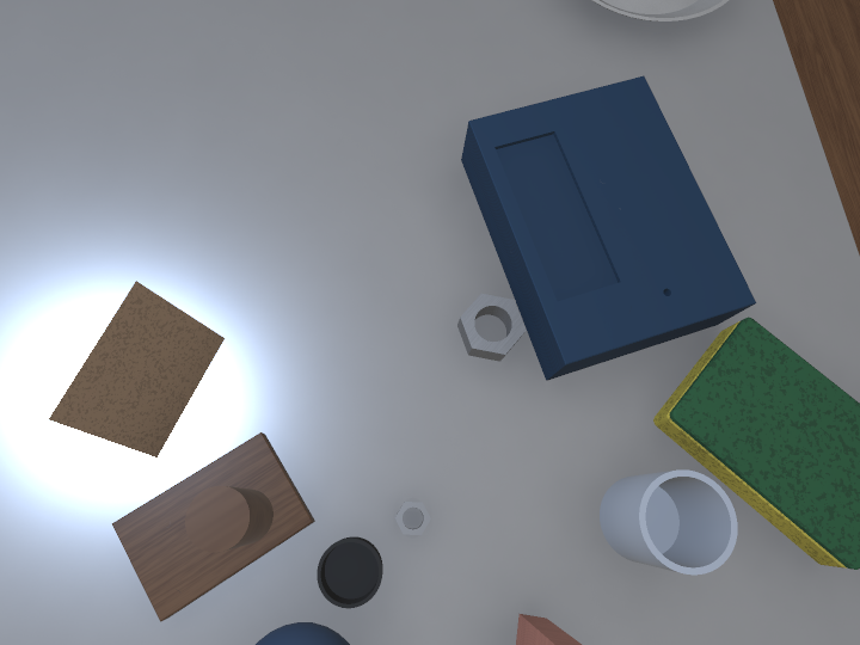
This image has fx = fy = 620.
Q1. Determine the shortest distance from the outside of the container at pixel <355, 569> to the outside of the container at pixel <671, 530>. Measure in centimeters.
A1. 11.6

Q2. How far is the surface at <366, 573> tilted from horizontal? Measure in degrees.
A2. 0

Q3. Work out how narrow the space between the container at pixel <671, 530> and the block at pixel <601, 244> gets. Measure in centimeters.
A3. 6.3

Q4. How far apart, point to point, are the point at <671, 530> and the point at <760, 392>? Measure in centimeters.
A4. 8.6

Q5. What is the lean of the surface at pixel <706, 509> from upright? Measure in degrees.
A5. 0

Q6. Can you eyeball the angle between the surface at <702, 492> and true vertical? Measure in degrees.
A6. 0

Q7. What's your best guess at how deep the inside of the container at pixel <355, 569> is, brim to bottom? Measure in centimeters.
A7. 1.6

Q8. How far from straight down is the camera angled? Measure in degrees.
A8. 17

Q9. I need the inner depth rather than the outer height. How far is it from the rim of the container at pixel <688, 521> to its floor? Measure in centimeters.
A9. 5.2

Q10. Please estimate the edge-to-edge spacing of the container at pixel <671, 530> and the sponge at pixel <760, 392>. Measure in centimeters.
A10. 2.3

